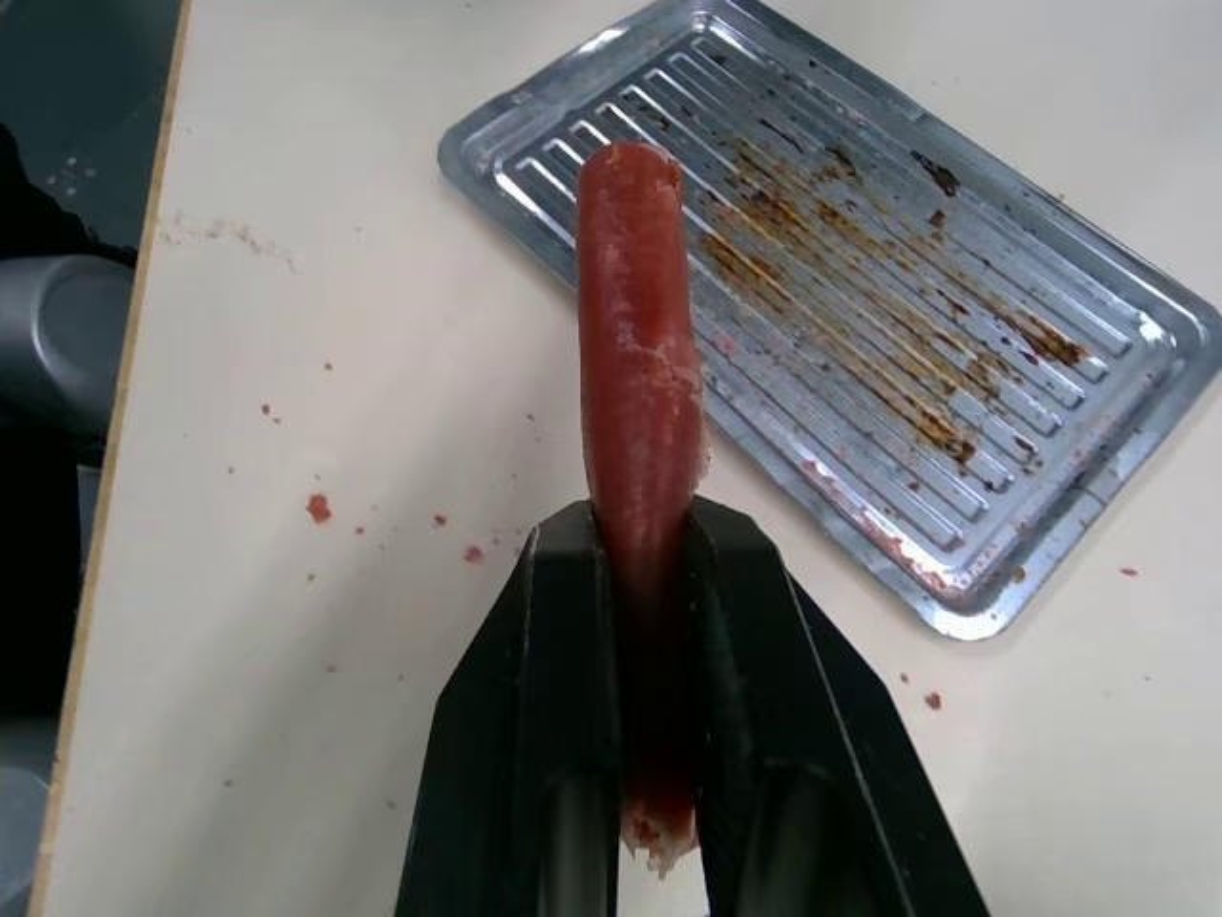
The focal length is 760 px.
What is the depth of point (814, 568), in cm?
21.1
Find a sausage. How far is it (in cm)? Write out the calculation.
Position in the image: (638, 342)
Endpoints: (625, 142), (671, 866)
Size in pixels = sqrt((671 - 625)^2 + (866 - 142)^2) = 725 px
Real size ≈ 9.0 cm
Depth = focal length * real size / size in pixels = 760 * 9.0 / 725 = 9.4 cm
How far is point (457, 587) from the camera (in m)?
0.210
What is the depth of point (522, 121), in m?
0.254
